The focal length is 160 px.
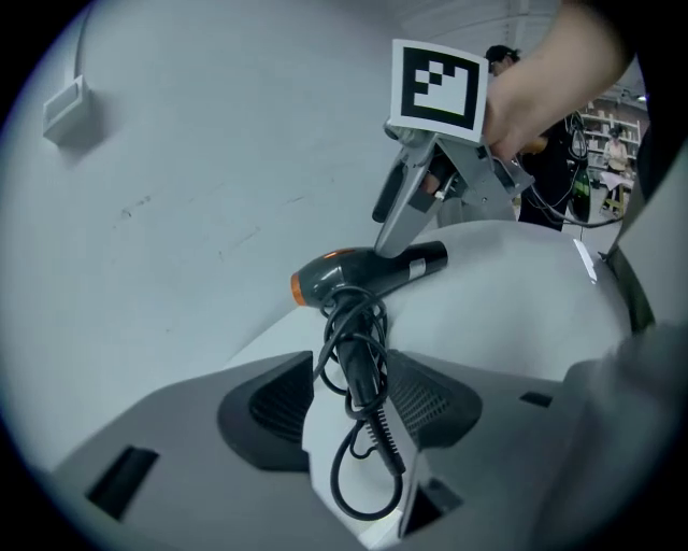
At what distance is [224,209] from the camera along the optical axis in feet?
0.77

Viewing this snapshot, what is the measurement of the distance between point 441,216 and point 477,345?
37.46 inches

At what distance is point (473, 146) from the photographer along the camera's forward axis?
8.3 cm

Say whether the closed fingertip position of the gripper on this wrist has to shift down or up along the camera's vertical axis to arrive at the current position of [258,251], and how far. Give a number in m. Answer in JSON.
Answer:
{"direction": "up", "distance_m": 0.098}

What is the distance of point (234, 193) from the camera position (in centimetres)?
24.2

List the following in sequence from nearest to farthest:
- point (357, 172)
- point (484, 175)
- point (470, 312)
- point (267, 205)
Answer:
point (484, 175) → point (470, 312) → point (267, 205) → point (357, 172)

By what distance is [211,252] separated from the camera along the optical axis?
9.14 inches

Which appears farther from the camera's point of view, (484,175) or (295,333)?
(295,333)

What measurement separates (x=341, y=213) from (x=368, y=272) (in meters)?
0.26

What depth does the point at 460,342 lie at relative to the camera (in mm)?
167

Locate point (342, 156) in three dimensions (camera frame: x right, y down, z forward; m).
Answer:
(-0.010, -0.322, 0.386)

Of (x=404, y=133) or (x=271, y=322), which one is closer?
(x=404, y=133)

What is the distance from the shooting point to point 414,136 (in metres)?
0.10

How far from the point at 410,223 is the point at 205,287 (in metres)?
0.33

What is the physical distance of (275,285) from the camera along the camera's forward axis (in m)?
0.32

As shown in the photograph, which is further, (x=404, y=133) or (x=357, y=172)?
(x=357, y=172)

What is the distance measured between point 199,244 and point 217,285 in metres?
0.08

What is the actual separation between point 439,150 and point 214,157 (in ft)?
1.11

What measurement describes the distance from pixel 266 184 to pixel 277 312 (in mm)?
265

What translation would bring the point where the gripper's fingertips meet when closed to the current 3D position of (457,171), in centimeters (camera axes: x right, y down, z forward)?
(8.4, -13.8, -0.5)

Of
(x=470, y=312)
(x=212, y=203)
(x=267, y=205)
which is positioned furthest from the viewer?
(x=267, y=205)

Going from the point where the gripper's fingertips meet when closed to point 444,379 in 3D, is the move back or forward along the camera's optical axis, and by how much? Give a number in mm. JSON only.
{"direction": "back", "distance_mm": 58}

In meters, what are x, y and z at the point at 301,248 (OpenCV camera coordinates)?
(-0.099, -0.059, 0.351)

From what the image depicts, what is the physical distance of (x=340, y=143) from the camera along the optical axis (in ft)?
1.23

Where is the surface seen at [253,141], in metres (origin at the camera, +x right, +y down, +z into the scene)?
(-0.181, -0.260, 0.238)

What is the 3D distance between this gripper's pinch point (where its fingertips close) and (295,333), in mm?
208

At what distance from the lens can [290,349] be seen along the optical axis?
0.844ft
